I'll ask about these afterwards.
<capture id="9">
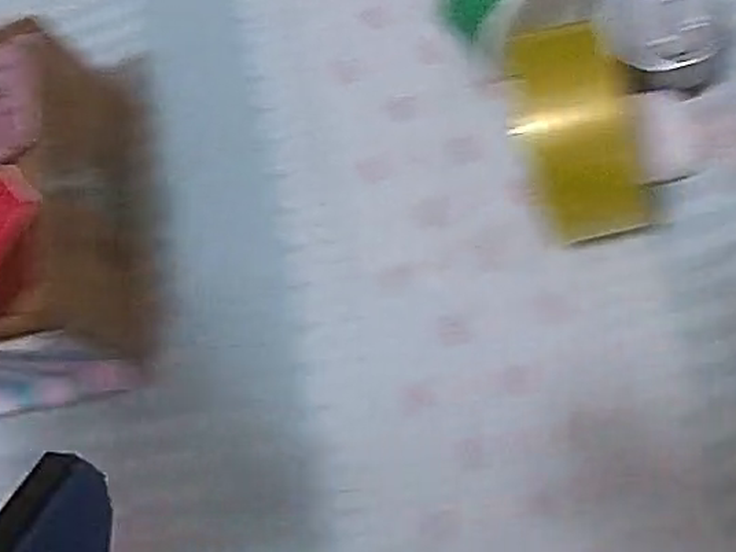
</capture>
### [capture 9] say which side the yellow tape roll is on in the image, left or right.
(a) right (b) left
a

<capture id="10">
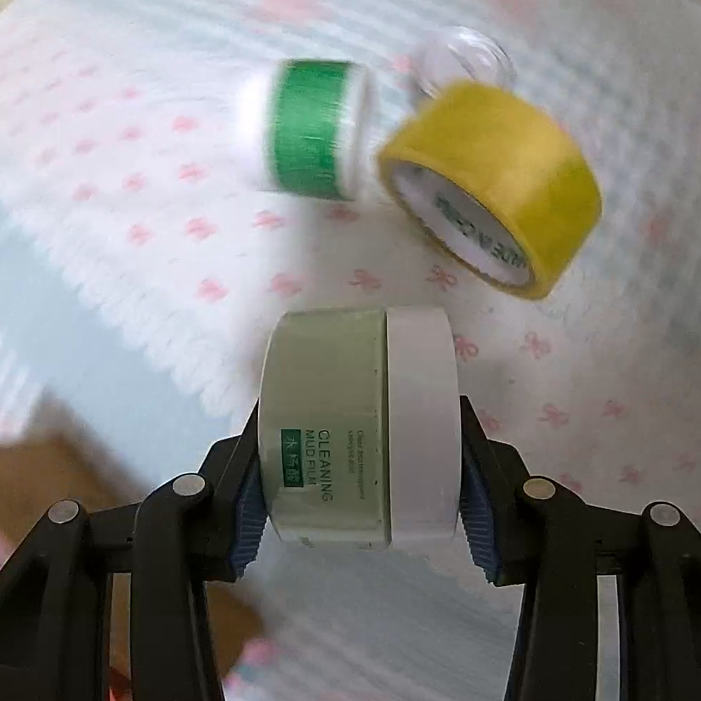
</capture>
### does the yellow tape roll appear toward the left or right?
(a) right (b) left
a

